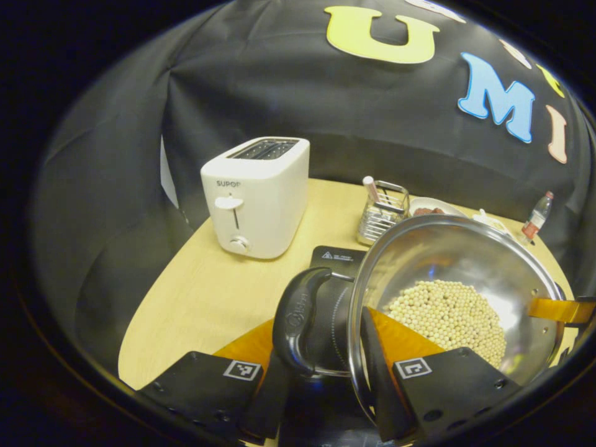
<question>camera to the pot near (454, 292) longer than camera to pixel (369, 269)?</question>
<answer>Yes</answer>
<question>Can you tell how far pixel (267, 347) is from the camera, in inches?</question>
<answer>3.3 inches</answer>
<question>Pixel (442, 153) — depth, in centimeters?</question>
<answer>39.8 centimeters</answer>
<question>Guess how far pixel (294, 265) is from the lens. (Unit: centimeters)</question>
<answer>31.4 centimeters</answer>
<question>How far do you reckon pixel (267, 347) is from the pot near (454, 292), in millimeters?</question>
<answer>219 millimeters</answer>
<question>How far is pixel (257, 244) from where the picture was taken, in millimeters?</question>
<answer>306 millimeters</answer>
